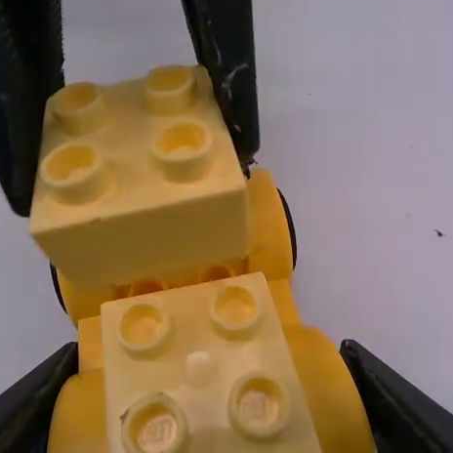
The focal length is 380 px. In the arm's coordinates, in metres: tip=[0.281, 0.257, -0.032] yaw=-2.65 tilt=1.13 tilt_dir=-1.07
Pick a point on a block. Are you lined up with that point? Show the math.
Block: pixel (202, 379)
Where the gripper would land if lowered straight down: (213, 363)
Gap right in the picture ≈ -0.001 m
Gap up in the picture ≈ -0.013 m
Picture right, in the arm's axes = (cos(yaw), sin(yaw)) = (cos(-2.65), sin(-2.65)) = (-0.882, -0.472)
Picture up, in the arm's axes = (-sin(yaw), cos(yaw)) = (0.472, -0.882)
Move = gap right * picture right + gap up * picture up = -0.001 * (-0.882, -0.472) + (-0.013) * (0.472, -0.882) = (-0.005, 0.012) m
Target = tip + move = (0.281, 0.257) + (-0.005, 0.012) = (0.276, 0.269) m
Distance to move = sqrt((-0.005)^2 + 0.012^2) = 0.013 m
Lined up (within 0.02 m)? 0.013 < 0.02, so yes
